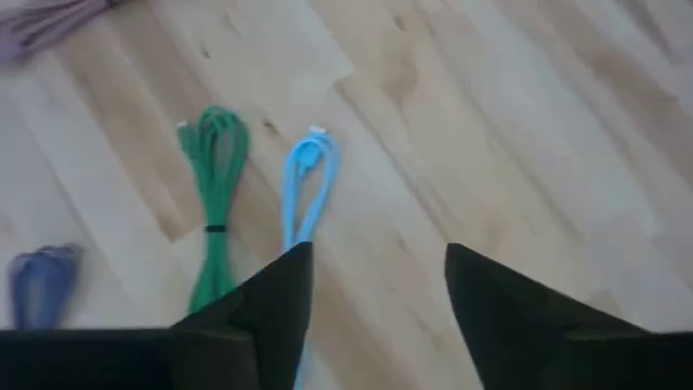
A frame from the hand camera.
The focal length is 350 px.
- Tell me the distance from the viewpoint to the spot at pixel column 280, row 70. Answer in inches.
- Roughly 9.9 inches.
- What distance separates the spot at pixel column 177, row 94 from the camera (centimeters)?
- Roughly 25.3 centimeters.
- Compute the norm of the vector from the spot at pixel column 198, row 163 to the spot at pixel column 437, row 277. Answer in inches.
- Roughly 7.1 inches.
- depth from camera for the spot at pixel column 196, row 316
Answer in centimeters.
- Roughly 6.3 centimeters.
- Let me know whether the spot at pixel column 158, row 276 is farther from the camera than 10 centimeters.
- Yes.
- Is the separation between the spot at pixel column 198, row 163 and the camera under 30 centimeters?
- Yes.
